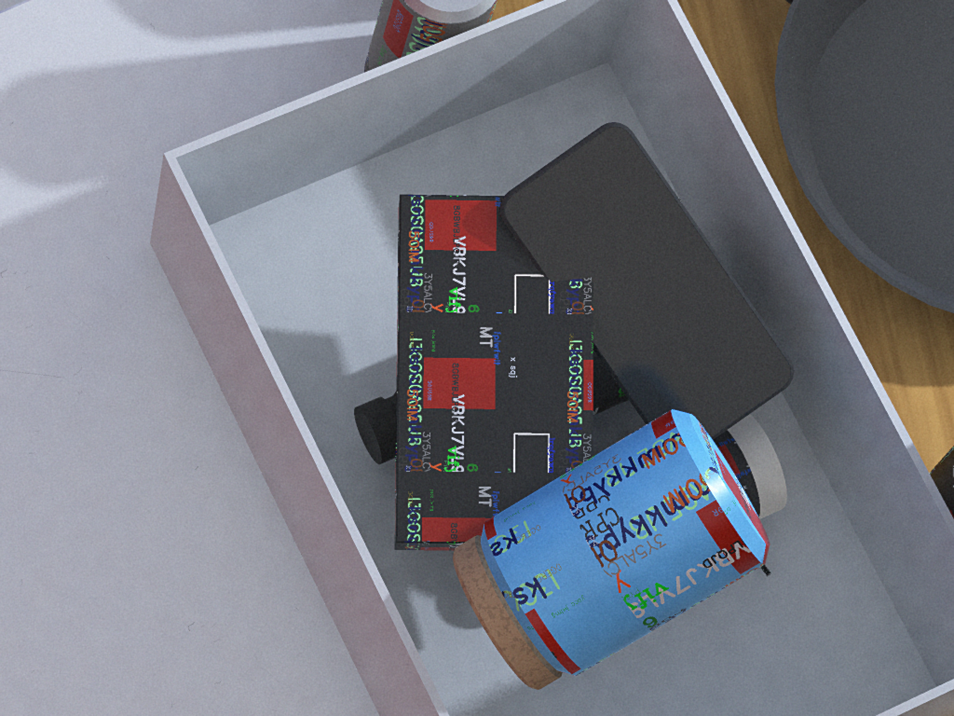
> What's the depth to the box at (x=482, y=371)?
1.68 m.
> So how far is the phone at (x=647, y=282) from the box at (x=482, y=371)?
0.09 m.
> How far does the phone at (x=647, y=282) lie from the point of view of this shot?
1.69 m.
> What is the true 3D distance from the jar at (x=611, y=550) to the point at (x=888, y=516)?
0.21 m.
> Tell me the distance between the camera and the point at (x=865, y=588).
1.78 m.
> The jar at (x=611, y=550) — depth?
1.59 m.
> What's the range from the camera to the point at (x=690, y=219)?
1.69 m.
> The point at (x=865, y=588) to the point at (x=319, y=405), how far?
0.28 m.
